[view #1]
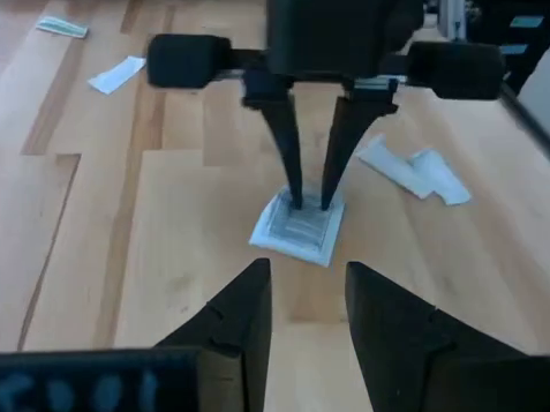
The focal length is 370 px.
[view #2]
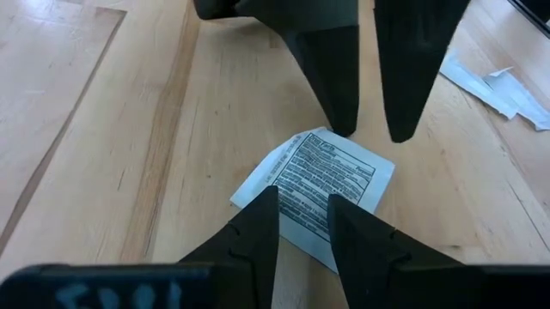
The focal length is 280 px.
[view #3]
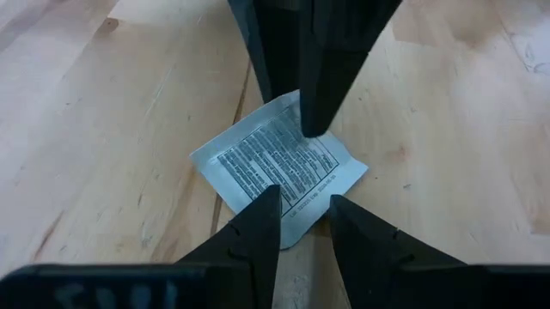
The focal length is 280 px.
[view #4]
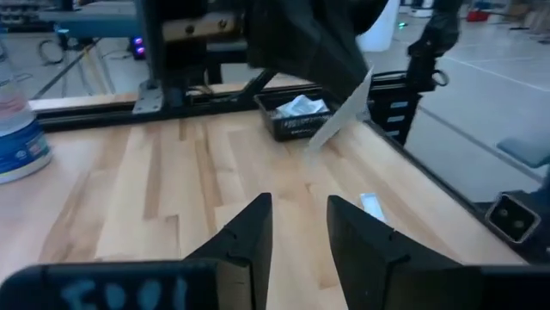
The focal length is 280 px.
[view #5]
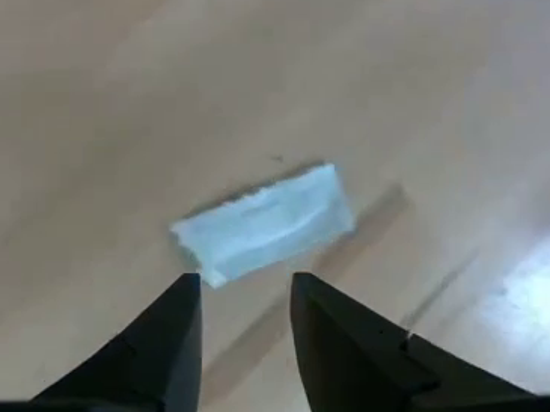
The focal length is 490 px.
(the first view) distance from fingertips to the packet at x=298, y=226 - 12.9 centimeters.
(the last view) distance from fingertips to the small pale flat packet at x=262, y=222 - 4.4 centimeters.
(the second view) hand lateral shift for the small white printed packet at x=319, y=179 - 0.8 centimeters to the right.
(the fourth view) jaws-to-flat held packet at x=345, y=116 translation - 3.2 centimeters to the right, 2.0 centimeters up and 7.5 centimeters forward.
